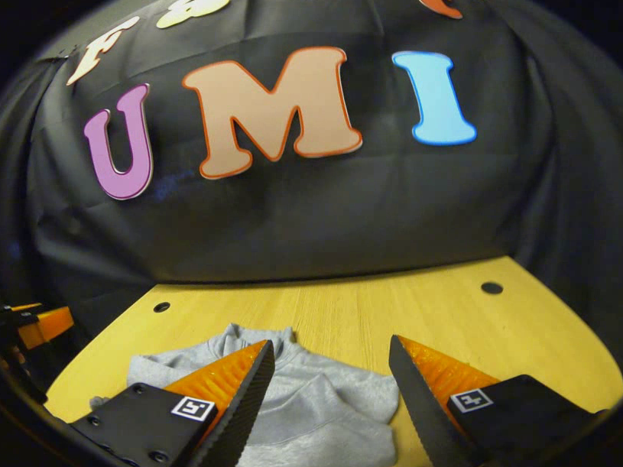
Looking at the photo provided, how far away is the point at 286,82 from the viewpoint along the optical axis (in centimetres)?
38.2

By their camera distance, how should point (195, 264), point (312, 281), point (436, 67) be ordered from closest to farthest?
point (436, 67) → point (195, 264) → point (312, 281)

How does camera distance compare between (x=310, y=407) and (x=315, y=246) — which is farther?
(x=315, y=246)

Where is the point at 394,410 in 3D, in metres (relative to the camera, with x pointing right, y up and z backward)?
(0.099, -0.251, -0.217)

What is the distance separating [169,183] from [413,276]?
2.061ft

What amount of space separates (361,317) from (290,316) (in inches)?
6.06

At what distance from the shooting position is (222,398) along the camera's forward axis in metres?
0.07

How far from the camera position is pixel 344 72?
0.37m

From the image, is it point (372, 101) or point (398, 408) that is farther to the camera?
point (372, 101)

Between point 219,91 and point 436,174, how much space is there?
462 millimetres

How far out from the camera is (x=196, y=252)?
52.8 cm

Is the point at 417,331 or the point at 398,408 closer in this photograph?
the point at 398,408

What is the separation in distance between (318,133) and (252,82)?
17.9 centimetres

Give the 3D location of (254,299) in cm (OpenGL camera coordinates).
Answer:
(-14.2, -18.4, -58.1)

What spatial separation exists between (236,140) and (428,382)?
48.3cm

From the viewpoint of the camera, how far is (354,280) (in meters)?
0.61

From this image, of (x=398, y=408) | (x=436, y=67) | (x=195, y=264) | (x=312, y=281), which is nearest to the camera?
(x=398, y=408)

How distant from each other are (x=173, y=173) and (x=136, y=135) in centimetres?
14.7

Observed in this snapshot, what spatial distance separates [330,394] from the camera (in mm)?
267

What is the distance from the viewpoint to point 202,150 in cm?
43.2

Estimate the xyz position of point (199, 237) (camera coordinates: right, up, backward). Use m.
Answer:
(-0.251, -0.008, -0.509)

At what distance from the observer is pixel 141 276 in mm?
587

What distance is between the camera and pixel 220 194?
46.8 cm
